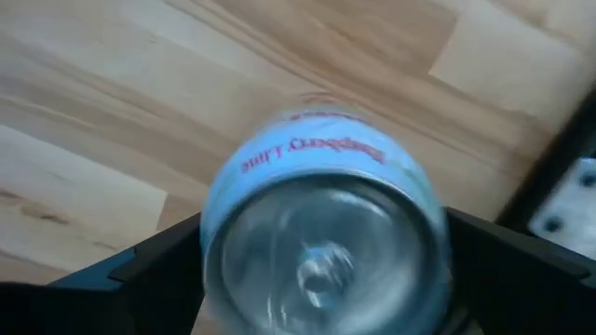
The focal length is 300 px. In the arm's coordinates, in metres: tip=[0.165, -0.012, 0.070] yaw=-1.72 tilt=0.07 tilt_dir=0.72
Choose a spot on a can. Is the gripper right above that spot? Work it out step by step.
Can: at (326, 241)
Where the gripper would land: (333, 219)
Error right in the image ≈ -0.003 m
Error up in the image ≈ 0.008 m, after correcting for the viewing angle (in raw pixels, the point is below the landing spot)
Image right, in the arm's axes = (cos(yaw), sin(yaw)) = (cos(-1.72), sin(-1.72)) = (-0.149, -0.989)
Image up, in the arm's axes = (-sin(yaw), cos(yaw)) = (0.989, -0.149)
Move = error right · image right + error up · image up = -0.003 · (-0.149, -0.989) + 0.008 · (0.989, -0.149) = (0.008, 0.002) m
New position = tip + move = (0.165, -0.012) + (0.008, 0.002) = (0.173, -0.010) m
Distance to move = √(0.008² + 0.002²) = 0.008 m
Lined up (within 0.02 m)? 0.008 < 0.02, so yes
